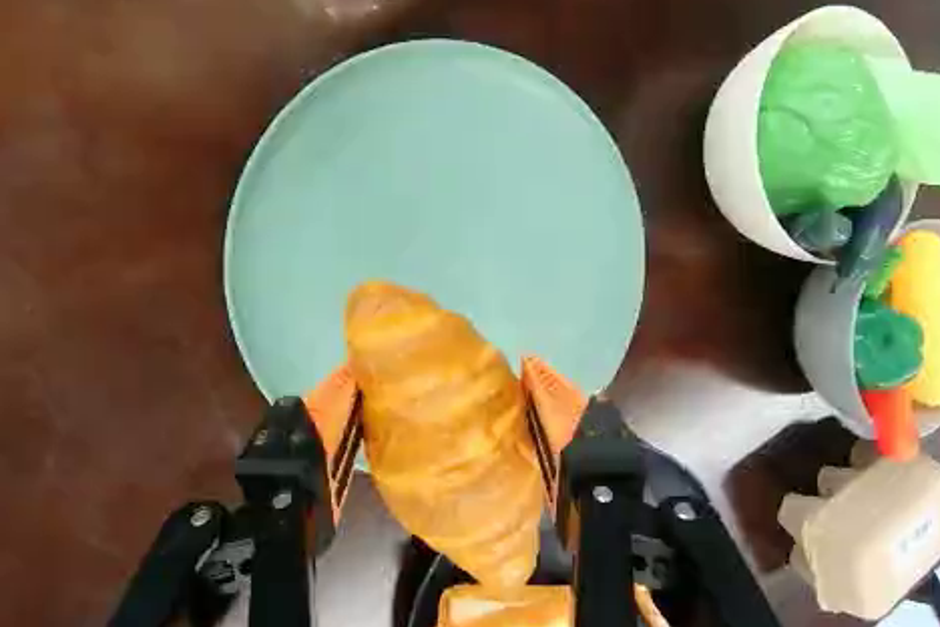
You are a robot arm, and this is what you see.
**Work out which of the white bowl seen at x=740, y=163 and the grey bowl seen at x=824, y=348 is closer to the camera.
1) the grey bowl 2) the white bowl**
2)

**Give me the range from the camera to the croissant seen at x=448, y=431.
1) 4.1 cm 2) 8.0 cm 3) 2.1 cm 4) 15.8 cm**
4)

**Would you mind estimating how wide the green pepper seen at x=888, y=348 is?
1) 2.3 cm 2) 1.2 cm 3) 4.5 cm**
3)

